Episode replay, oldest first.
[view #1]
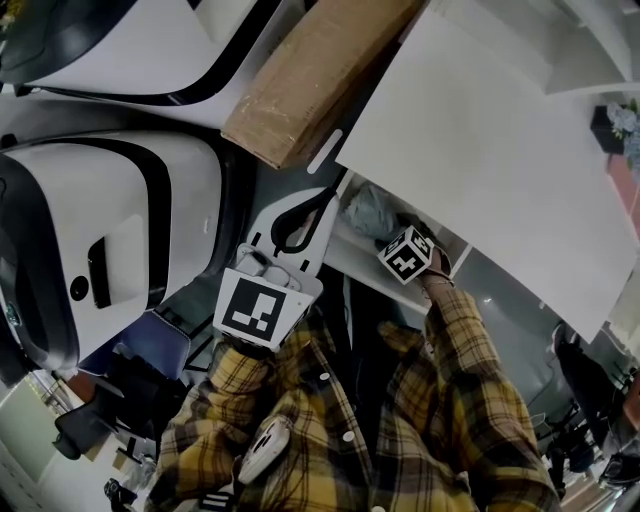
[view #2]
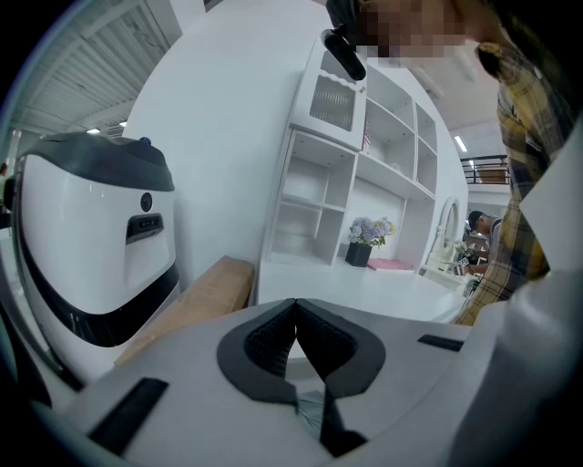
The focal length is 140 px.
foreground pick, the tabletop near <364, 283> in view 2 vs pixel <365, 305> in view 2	pixel <365, 305> in view 2
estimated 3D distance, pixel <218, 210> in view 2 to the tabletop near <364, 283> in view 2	737 millimeters
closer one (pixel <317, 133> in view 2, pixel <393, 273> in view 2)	pixel <317, 133> in view 2
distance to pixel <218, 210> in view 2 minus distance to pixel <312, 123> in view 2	227 millimeters
